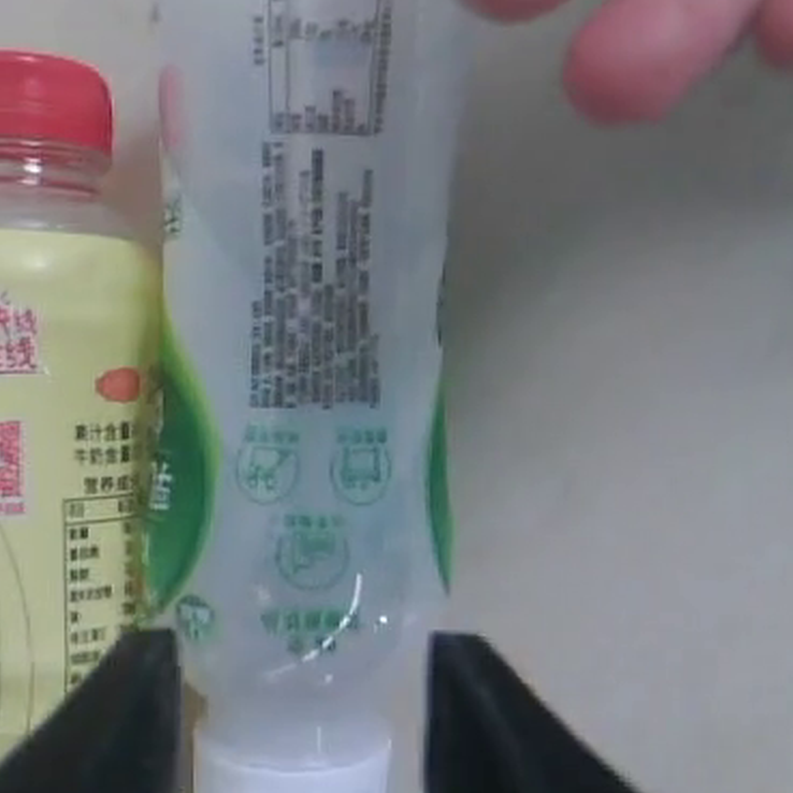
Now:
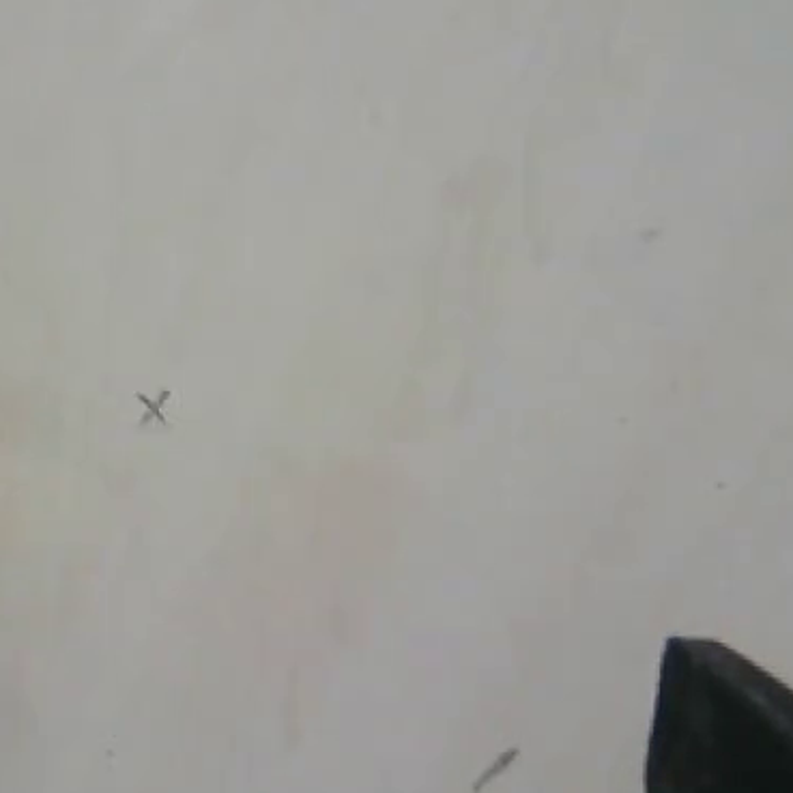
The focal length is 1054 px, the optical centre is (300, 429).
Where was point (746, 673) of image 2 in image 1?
on the gripper
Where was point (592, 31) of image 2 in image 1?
out of view
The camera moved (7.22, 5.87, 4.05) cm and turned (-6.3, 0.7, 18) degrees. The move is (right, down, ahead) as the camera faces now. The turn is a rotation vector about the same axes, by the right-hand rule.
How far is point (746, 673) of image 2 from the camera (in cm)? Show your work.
Same point in image 1: it moves with the camera, so can't triangulate
Depth ≈ 10.6 cm
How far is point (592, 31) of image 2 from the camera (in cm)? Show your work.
Same point in image 1: out of view, so can't triangulate
Depth ≈ 19.0 cm
